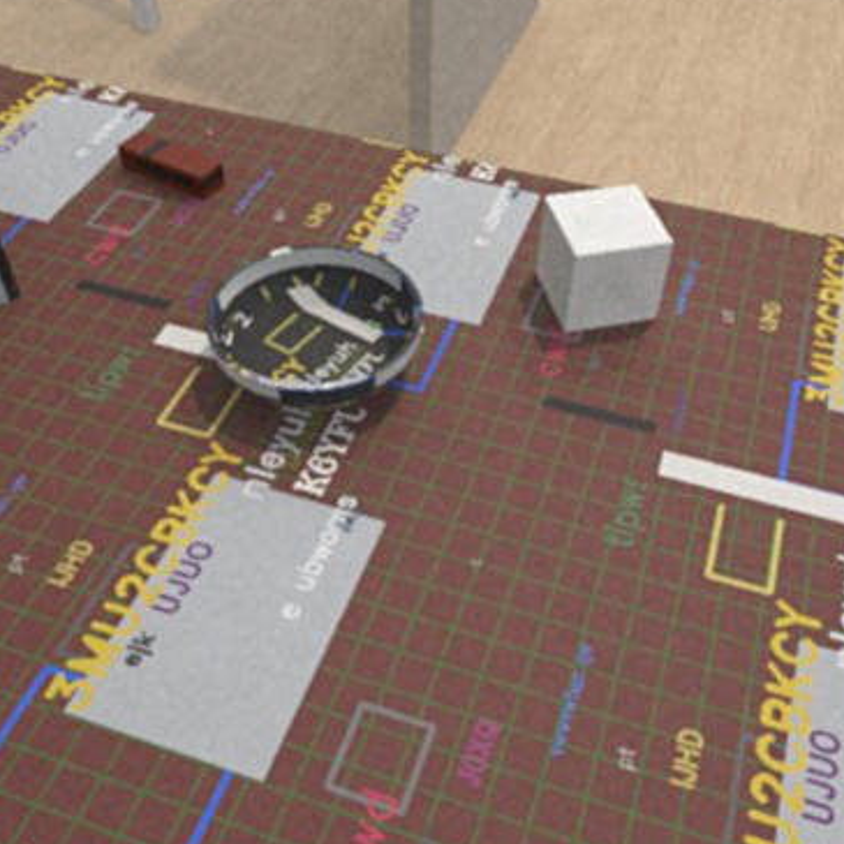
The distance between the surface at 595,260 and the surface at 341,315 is 12.4 centimetres.
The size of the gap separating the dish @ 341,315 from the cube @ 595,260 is 6.9 centimetres.
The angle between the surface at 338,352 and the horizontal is 0°.
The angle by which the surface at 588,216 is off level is 0°.
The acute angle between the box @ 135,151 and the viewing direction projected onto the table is 59°.
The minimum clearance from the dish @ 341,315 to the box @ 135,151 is 9.4 centimetres.
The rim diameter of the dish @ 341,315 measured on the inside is 9.2 centimetres.
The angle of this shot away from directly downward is 43°.
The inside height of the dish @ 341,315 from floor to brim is 2.5 centimetres.
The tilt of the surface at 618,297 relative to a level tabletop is 90°.
